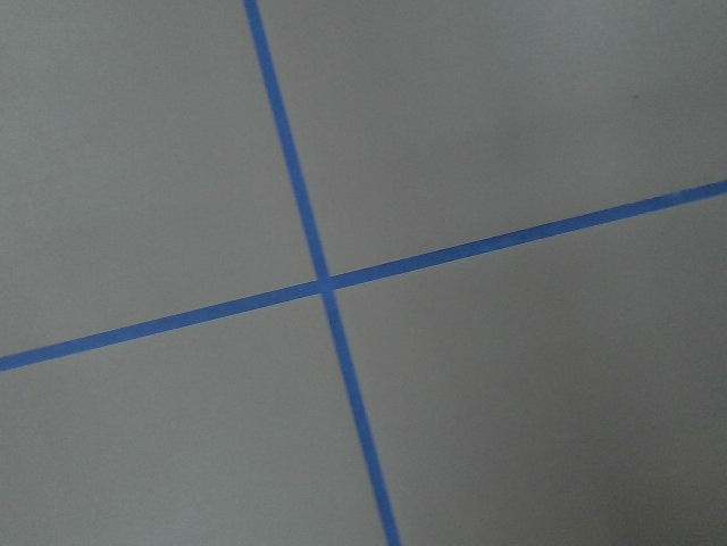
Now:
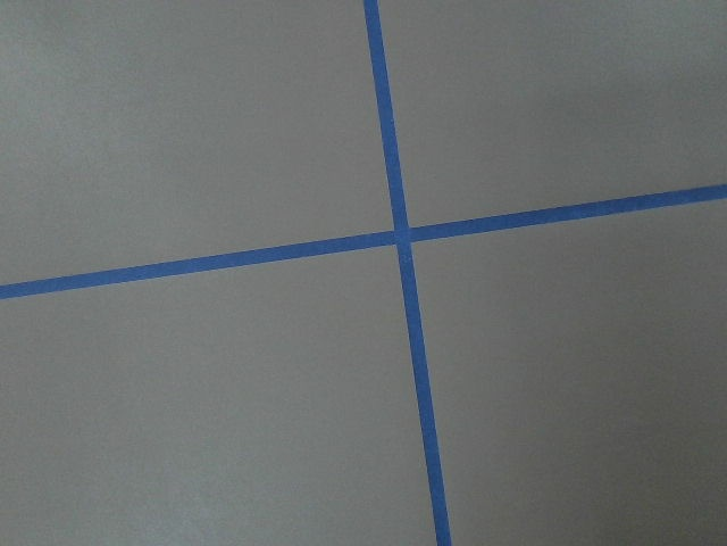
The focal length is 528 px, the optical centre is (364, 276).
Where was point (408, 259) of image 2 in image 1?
[333, 306]
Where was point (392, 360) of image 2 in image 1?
[329, 404]
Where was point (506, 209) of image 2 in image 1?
[419, 249]
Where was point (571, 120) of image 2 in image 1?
[470, 159]
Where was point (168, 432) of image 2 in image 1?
[118, 502]
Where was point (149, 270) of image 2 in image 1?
[80, 345]
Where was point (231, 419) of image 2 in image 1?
[179, 481]
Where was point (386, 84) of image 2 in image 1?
[294, 142]
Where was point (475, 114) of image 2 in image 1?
[381, 162]
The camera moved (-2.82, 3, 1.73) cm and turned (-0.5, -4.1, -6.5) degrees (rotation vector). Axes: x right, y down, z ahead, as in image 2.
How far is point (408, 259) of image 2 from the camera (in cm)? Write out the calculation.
In image 1: (333, 306)
Lens distortion: small
Without the rotation = (333, 306) rotated by (0.5, 4.1, 6.5) degrees = (368, 300)
Disparity in y = 300 - 259 = 41 px
Pixels from centre = 300 - 276 = 24 px
Depth = (focal length * move down - pixels from centre * move ahead) / disparity = (528 * 3 - 24 * 1.73) / 41 = (1584 - 41.52) / 41 = 1542.48 / 41 = 37.6 cm
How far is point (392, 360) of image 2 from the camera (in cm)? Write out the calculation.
In image 1: (329, 404)
Lens distortion: small
Without the rotation = (329, 404) rotated by (0.5, 4.1, 6.5) degrees = (353, 396)
Disparity in x = 353 - 392 = -39 px
Pixels from centre = 353 - 364 = -11 px
Depth = (focal length * move right - pixels from centre * move ahead) / disparity = (528 * (-2.82) - (-11) * 1.73) / (-39) = (-1488.96 - (-19.03)) / (-39) = -1469.93 / (-39) = 37.7 cm
